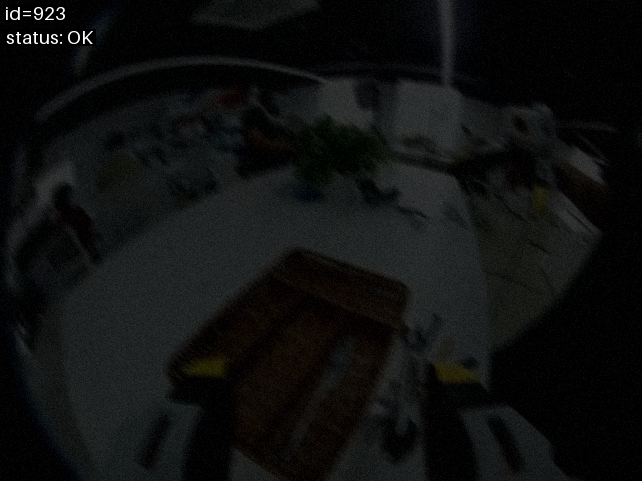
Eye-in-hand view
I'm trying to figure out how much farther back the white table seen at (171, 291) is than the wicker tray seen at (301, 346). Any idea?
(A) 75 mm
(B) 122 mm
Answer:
A
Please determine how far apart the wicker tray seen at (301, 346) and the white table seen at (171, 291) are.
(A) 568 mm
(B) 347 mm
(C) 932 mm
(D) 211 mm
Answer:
B
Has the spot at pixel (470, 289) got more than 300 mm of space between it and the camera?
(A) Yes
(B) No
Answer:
A
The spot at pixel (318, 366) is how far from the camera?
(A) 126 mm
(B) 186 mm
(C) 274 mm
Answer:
C
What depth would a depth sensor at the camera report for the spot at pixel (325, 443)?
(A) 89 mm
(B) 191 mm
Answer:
B
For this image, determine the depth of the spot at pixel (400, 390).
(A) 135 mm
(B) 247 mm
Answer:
B
